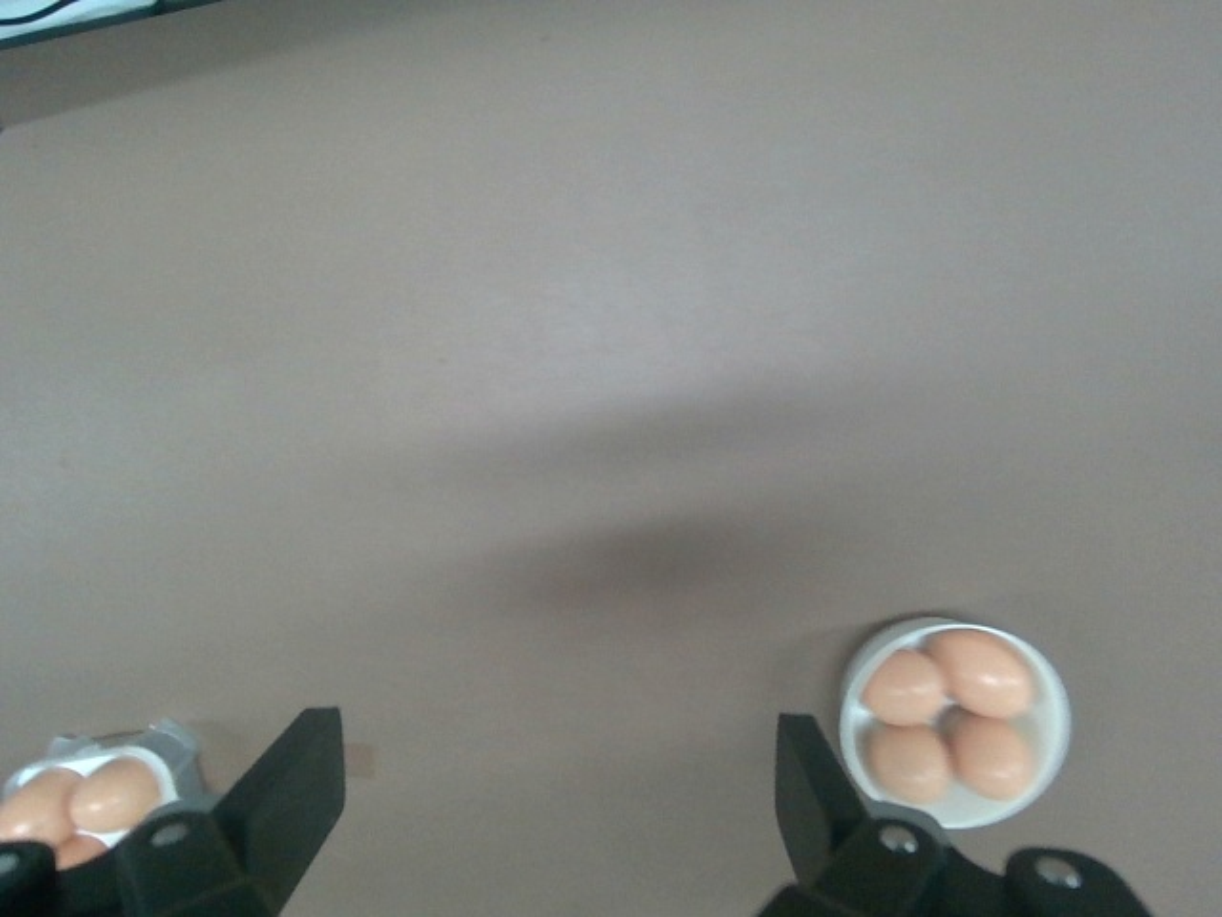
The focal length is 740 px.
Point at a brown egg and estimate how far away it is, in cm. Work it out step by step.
Location: (990, 682)
Edge pixels: (961, 629), (1008, 716)
Apparent span = √((1008 - 961)² + (716 - 629)²) = 99 px
True span ≈ 5.4 cm
Depth = focal length · true span / apparent span = 740 · 5.4 / 99 = 40.4 cm
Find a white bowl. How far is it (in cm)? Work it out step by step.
Location: (1045, 726)
Edge pixels: (844, 686), (1061, 758)
Apparent span = √((1061 - 844)² + (758 - 686)²) = 229 px
True span ≈ 12.4 cm
Depth = focal length · true span / apparent span = 740 · 12.4 / 229 = 40.1 cm
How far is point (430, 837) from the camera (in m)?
0.474
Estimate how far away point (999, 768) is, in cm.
39.7
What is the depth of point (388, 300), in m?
0.432
